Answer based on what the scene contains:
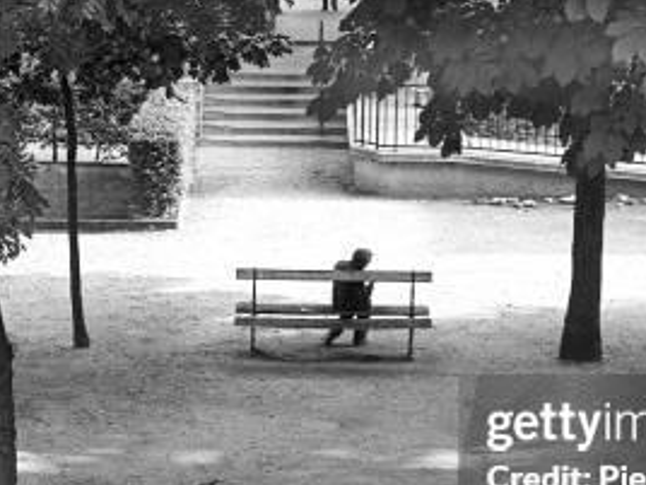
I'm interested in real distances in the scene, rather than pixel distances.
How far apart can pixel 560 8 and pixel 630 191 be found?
17.3m

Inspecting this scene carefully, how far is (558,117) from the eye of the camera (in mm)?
10957

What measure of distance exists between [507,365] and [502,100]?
21.6ft

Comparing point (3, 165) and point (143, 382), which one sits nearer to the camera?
point (3, 165)

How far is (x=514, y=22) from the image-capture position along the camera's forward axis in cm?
962

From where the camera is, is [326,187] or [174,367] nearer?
[174,367]

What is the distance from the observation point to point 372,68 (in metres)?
10.4

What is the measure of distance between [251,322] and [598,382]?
319 cm

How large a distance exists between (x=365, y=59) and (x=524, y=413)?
6.90 metres

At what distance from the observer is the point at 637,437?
1556 cm

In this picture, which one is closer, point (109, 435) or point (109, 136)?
point (109, 435)

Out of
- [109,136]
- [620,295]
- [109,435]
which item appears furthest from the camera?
[109,136]

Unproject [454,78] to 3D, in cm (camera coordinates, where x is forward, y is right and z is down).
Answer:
(975, 67, -84)

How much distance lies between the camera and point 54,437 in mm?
14938

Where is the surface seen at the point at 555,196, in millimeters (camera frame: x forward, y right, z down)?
(26270, 3219, -633)

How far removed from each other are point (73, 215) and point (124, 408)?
2851 mm

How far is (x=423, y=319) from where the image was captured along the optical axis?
17424 mm

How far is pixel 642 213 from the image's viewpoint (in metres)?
25.3

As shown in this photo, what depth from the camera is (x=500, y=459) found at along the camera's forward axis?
14.7 metres

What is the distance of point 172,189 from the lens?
23651mm

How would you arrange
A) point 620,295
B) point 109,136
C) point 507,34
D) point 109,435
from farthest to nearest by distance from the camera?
point 109,136, point 620,295, point 109,435, point 507,34

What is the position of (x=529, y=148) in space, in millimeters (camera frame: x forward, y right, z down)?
(27147, 2945, -1342)

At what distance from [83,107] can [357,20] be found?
53.1 feet
